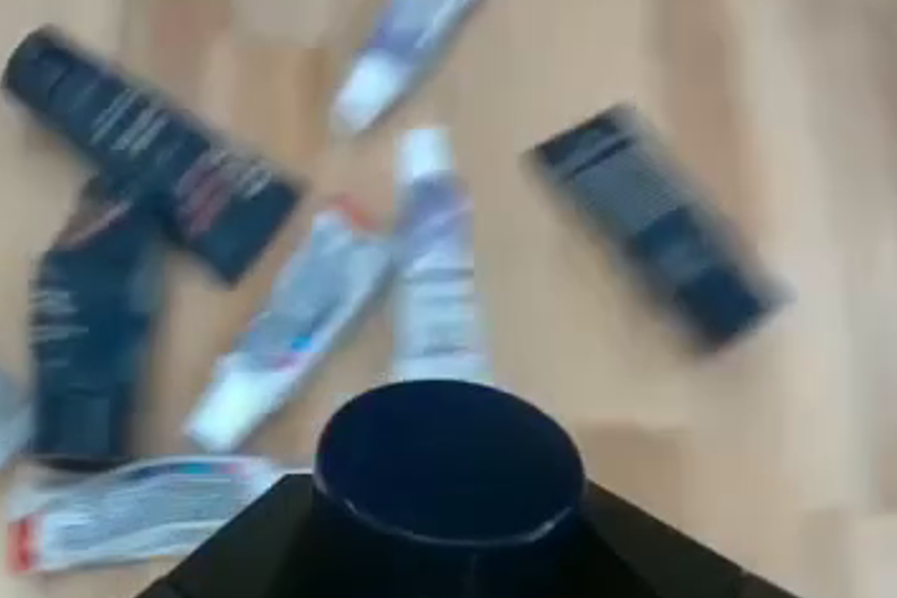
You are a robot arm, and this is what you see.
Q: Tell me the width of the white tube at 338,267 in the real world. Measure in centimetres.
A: 2.5 cm
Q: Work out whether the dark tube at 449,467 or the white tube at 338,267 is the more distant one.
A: The white tube
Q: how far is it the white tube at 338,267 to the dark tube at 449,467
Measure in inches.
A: 7.7 in
